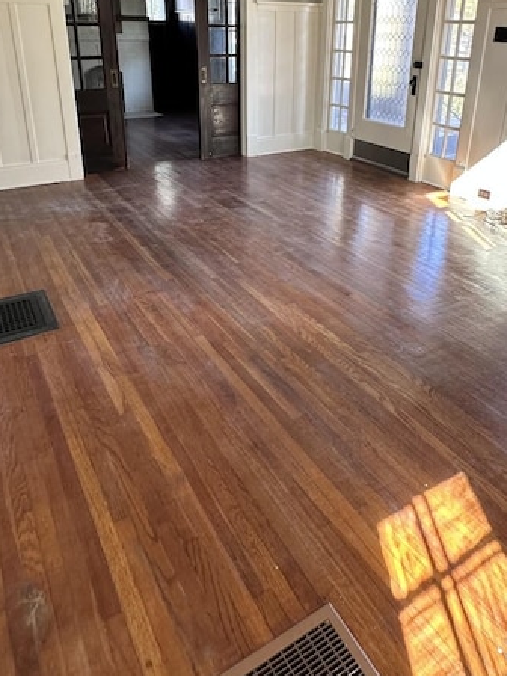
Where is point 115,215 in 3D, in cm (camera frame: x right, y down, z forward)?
(-113, -105, 414)

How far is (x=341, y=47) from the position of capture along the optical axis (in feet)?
17.4

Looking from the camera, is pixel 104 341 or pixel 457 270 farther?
pixel 457 270

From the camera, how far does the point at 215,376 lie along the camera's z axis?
240 cm

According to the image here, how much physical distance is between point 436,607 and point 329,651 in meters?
0.33

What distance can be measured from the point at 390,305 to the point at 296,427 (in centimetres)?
111

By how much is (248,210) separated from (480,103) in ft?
7.21

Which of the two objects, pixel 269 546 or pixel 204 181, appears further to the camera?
pixel 204 181

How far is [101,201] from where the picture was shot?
14.6ft

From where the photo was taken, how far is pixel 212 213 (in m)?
4.18

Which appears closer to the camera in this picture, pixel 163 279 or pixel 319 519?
pixel 319 519

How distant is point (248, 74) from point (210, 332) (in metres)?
3.98

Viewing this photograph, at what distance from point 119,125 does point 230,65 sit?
4.82 ft

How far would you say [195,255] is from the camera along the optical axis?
347 cm

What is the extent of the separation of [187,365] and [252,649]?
120 centimetres

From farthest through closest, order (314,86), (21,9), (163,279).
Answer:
(314,86) > (21,9) > (163,279)

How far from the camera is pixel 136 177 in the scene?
5098 millimetres

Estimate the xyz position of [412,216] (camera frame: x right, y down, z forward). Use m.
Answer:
(1.33, -1.04, 4.11)

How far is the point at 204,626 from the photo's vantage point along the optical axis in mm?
1550

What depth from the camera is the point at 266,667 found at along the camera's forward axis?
146 cm

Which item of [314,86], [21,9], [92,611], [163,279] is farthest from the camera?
[314,86]

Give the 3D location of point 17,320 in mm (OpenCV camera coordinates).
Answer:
(-1241, -130, 2794)

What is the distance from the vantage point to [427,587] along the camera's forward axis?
1630mm
